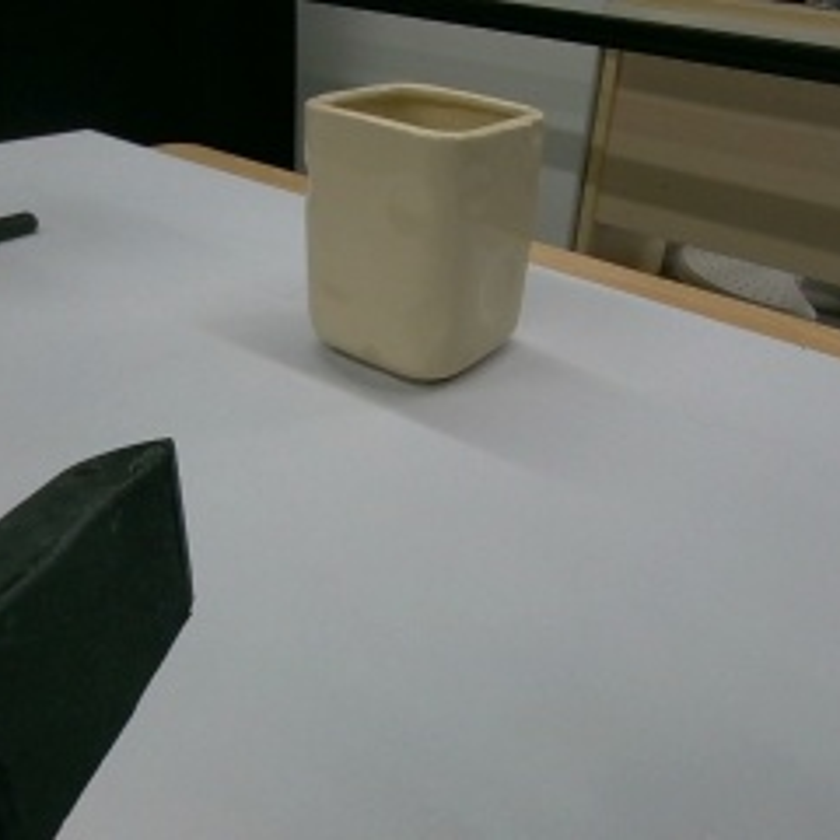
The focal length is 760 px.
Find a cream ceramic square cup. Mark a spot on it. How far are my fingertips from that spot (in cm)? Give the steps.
Where the fingertips would meet: pixel (531, 463), depth ≈ 11.2 cm
Cream ceramic square cup: pixel (418, 148), depth ≈ 27.2 cm
Ahead = object depth - fingertip depth = 27.2 - 11.2 = 16.0 cm
Right of the fingertips ≈ -2.8 cm
Down from the fingertips ≈ -10.4 cm
Distance = sqrt(ahead^2 + right^2 + down^2) = sqrt(16.0^2 + (-2.8)^2 + (-10.4)^2) = 19.3 cm
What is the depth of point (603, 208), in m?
1.524
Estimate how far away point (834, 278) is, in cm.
136.1
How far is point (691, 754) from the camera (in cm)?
18.9
